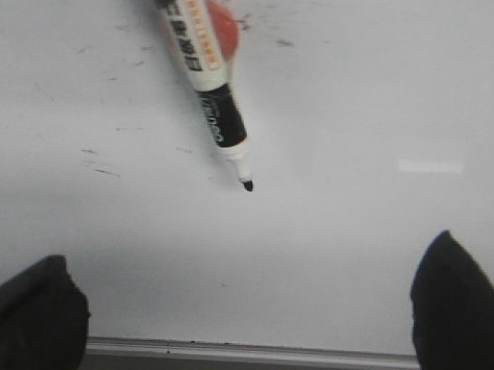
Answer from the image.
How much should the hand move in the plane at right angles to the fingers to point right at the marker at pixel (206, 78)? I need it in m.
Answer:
left by 0.015 m / up by 0.040 m
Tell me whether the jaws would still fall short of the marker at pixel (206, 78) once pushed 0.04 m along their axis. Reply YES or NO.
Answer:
YES
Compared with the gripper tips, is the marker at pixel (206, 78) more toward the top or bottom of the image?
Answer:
top
